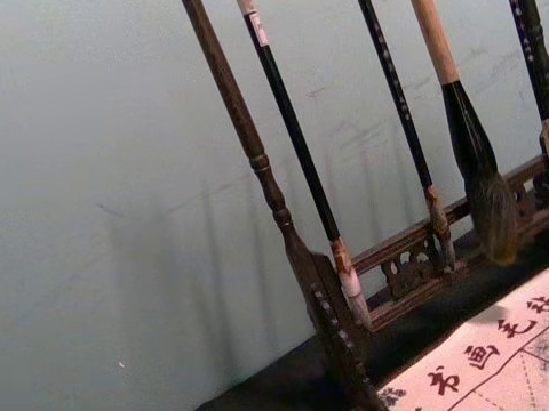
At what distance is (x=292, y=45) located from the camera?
39.5 centimetres

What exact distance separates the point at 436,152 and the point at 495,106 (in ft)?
0.304

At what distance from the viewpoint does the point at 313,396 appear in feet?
1.109

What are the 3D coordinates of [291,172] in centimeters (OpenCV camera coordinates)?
(1.4, -3.0, 40.8)

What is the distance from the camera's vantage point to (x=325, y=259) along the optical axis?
0.954 ft

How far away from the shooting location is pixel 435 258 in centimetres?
31.9

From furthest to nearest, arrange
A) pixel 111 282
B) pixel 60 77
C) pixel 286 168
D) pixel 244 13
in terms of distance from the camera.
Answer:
pixel 286 168 > pixel 111 282 > pixel 60 77 > pixel 244 13

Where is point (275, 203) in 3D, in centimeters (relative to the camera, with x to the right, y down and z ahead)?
(0.0, -0.1, 27.4)

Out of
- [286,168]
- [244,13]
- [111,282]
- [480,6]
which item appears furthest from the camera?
[480,6]

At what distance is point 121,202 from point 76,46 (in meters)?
0.126

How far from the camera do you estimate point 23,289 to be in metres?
0.342

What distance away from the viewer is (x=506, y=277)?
351 millimetres

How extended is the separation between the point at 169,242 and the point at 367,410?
0.198 m

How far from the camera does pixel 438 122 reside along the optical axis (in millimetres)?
459

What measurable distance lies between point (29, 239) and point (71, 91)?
11.8cm

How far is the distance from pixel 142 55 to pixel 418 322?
0.294m

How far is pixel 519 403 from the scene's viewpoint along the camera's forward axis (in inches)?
10.57

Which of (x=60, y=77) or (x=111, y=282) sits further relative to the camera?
(x=111, y=282)

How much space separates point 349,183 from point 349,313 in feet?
0.546

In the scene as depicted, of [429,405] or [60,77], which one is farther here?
[60,77]

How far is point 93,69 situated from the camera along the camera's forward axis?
33.8 centimetres

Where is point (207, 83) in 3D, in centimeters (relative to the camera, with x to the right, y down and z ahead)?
(-5.6, -10.2, 37.2)

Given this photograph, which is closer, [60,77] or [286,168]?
[60,77]
